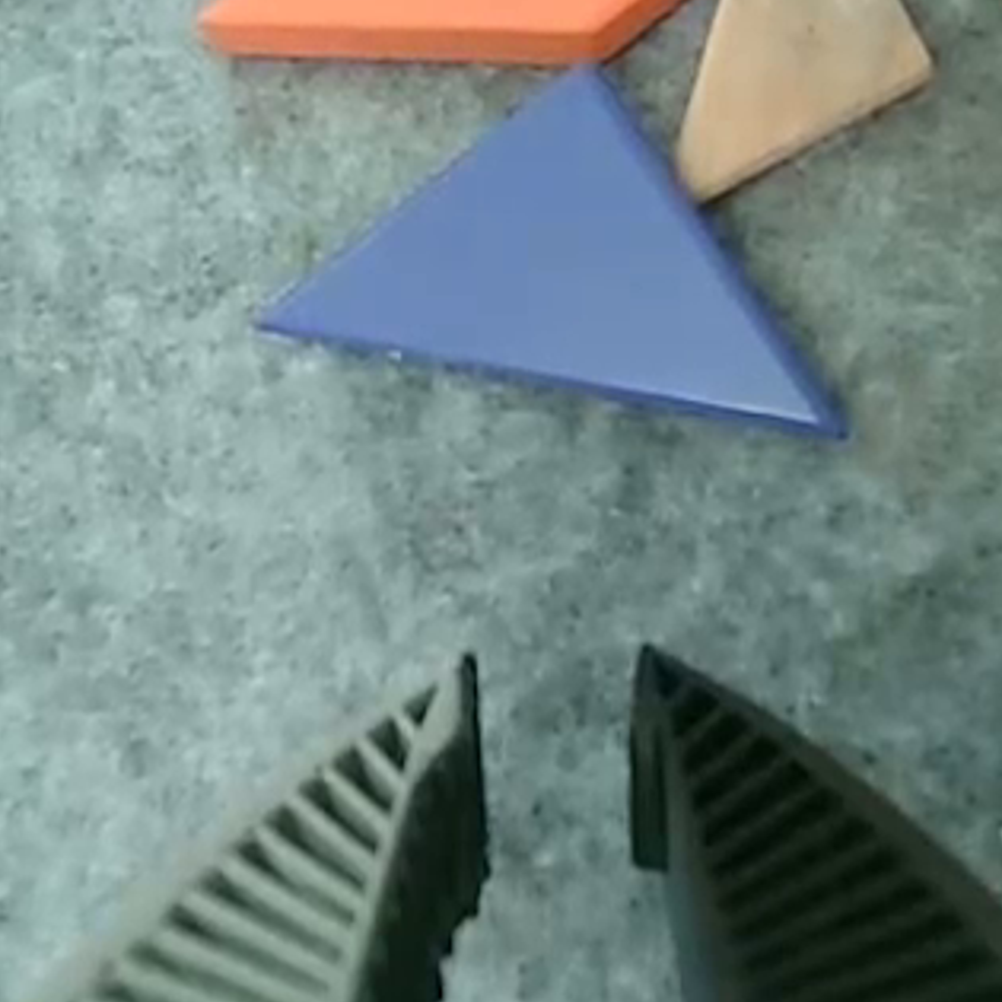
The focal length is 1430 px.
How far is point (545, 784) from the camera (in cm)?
15.3
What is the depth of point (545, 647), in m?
0.156
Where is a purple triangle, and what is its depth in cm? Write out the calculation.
Pixel: (570, 271)
Edges: (550, 384), (607, 85)
Size in the image = sqrt((607 - 550)^2 + (384 - 85)^2) = 304 px
Real size: about 3.3 cm
Distance from the camera = focal length * real size / size in the image = 1430 * 3.3 / 304 = 15.5 cm
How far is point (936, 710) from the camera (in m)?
0.148
